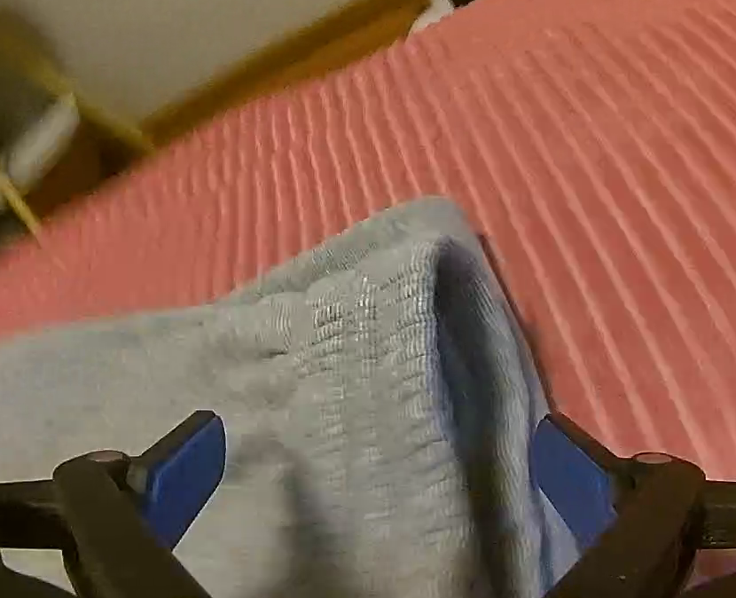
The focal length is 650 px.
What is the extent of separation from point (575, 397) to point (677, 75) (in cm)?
16.3

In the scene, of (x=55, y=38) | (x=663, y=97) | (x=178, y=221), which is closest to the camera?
(x=663, y=97)

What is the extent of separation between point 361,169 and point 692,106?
0.559 feet

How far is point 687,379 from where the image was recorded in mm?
187

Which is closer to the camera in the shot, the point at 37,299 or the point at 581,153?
the point at 581,153

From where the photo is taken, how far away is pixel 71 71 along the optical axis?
1.779 metres

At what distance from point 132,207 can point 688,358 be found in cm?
38.3

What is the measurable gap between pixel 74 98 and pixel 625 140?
1.833 meters

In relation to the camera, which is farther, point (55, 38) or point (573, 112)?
point (55, 38)

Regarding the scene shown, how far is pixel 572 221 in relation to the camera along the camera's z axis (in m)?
0.248

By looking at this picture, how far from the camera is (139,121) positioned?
1.924m

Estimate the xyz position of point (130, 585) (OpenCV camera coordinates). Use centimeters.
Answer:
(-2.5, 3.1, 6.3)

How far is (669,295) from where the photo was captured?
20.7 cm

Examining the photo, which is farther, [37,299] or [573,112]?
[37,299]

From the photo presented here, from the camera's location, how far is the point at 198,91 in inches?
73.87

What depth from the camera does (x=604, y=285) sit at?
0.732ft

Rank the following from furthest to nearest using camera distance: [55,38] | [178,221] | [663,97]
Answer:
[55,38], [178,221], [663,97]

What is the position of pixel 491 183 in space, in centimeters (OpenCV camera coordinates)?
(5.4, -5.1, 28.5)

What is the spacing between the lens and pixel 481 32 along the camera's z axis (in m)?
0.365

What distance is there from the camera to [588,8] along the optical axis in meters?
0.331

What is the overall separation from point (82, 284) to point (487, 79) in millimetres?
296

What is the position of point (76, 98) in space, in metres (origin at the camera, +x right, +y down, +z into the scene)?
(-0.853, -0.577, 1.738)

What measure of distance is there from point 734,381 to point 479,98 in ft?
0.665
